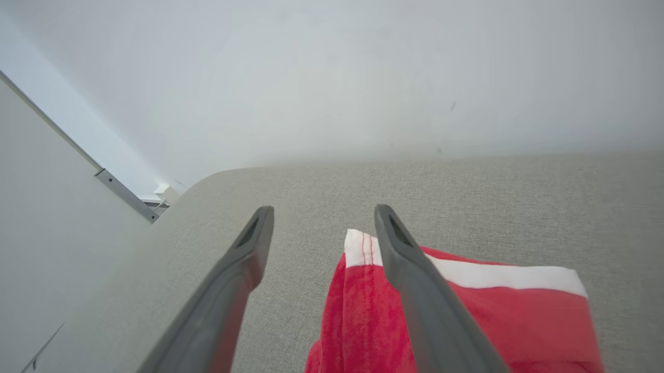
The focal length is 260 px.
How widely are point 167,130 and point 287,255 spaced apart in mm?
733

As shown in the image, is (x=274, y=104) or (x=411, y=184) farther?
(x=274, y=104)

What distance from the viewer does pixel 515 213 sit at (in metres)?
0.23

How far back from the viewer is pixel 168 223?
0.48 metres

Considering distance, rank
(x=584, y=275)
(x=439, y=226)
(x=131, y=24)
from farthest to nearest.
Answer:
1. (x=131, y=24)
2. (x=439, y=226)
3. (x=584, y=275)

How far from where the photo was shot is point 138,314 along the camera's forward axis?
33.0 centimetres

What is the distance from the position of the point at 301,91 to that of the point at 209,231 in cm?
33.2

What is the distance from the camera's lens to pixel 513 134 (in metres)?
0.43

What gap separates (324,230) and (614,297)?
0.793 ft

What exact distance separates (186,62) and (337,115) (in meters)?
0.37

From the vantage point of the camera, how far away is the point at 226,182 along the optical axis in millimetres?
517

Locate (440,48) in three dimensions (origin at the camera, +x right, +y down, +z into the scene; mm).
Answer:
(165, -243, 386)

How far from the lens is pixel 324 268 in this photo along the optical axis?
259 mm

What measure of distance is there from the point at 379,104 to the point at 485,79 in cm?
17.6

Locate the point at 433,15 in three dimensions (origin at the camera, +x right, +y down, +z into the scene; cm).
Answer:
(14.5, -27.6, 36.0)

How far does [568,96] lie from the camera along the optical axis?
0.36m

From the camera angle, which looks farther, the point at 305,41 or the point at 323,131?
the point at 323,131

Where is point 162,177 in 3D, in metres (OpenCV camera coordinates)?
(-0.676, -0.115, 1.003)

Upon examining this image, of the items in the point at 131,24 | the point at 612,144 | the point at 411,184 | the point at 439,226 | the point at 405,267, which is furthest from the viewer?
the point at 131,24

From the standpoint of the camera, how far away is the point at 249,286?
8.5cm

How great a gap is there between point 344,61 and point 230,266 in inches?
18.39

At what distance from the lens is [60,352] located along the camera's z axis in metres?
0.36

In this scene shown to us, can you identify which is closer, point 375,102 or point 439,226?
point 439,226
